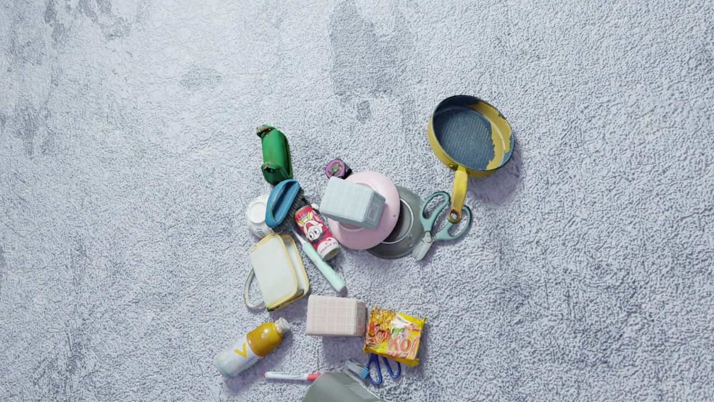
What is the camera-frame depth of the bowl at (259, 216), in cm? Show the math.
Edges: (257, 196), (262, 238)
True size across the view ≈ 10.5 cm
Size in pixels = √((262 - 257)² + (238 - 196)²) = 42 px
Focal length ≈ 510 px
Depth = focal length × true size / size in pixels = 510 × 10.5 / 42 = 127.5 cm
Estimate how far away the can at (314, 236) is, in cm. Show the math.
Edges: (299, 208), (334, 257)
True size across the view ≈ 14.3 cm
Size in pixels = √((334 - 299)² + (257 - 208)²) = 60 px
Depth = focal length × true size / size in pixels = 510 × 14.3 / 60 = 121.5 cm
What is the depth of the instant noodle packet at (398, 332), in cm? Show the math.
Edges: (366, 330), (419, 343)
True size across the view ≈ 12.0 cm
Size in pixels = √((419 - 366)² + (343 - 330)²) = 55 px
Depth = focal length × true size / size in pixels = 510 × 12.0 / 55 = 111.3 cm
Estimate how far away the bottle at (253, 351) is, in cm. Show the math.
Edges: (219, 371), (287, 322)
True size across the view ≈ 19.7 cm
Size in pixels = √((287 - 219)² + (371 - 322)²) = 84 px
Depth = focal length × true size / size in pixels = 510 × 19.7 / 84 = 119.6 cm
